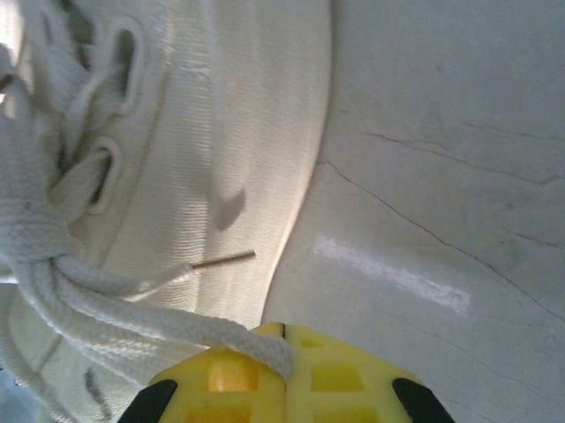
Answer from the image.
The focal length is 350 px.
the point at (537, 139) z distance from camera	0.085 metres.
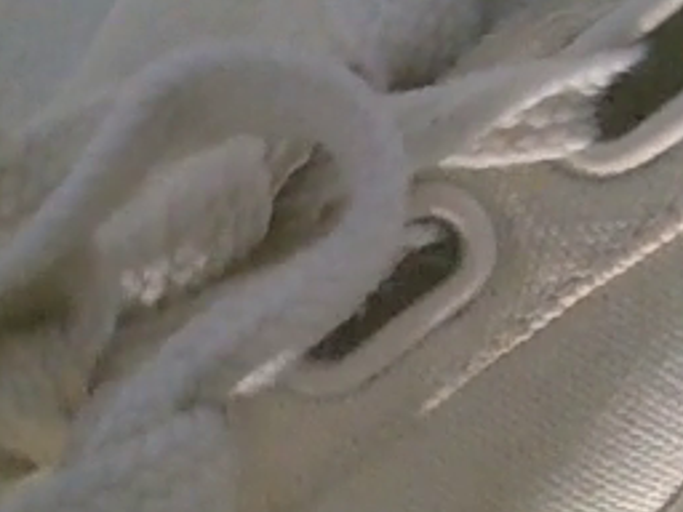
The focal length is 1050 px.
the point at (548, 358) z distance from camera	0.124 metres.
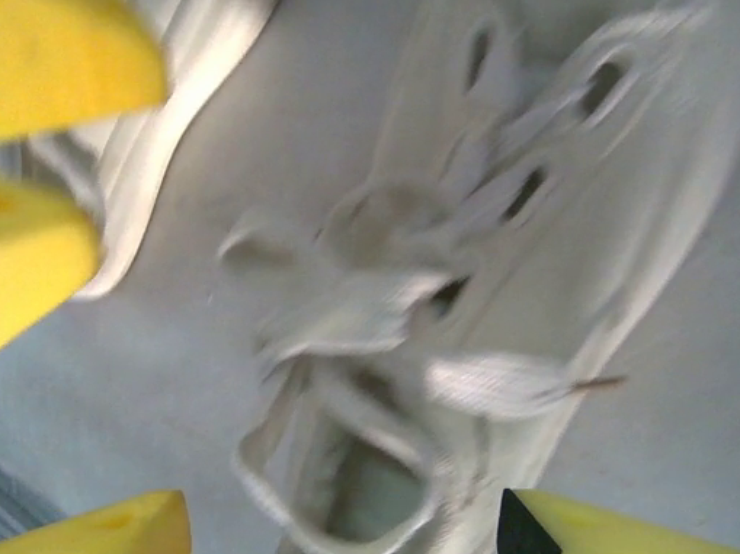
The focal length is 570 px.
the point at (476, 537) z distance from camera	0.155 metres.
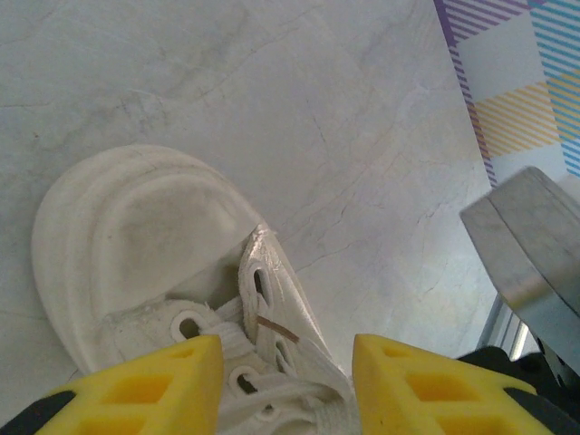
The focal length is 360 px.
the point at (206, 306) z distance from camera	0.135 metres.
